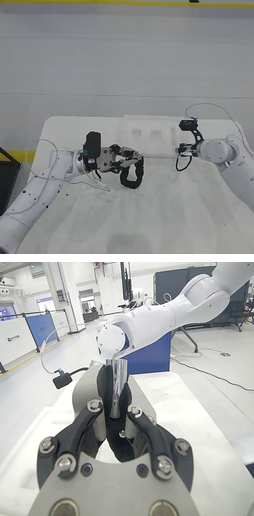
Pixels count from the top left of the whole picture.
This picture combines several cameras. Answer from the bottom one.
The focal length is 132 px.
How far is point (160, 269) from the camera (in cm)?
584.2
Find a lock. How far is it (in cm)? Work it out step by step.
Pixel: (117, 376)
Edge pixels: (116, 359), (117, 417)
Span in pixels = √((117 - 116)² + (417 - 359)²) = 58 px
True span ≈ 4.9 cm
Depth = focal length · true span / span in pixels = 132 · 4.9 / 58 = 11.2 cm
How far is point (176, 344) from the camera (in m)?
2.930
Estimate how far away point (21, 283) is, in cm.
542.4
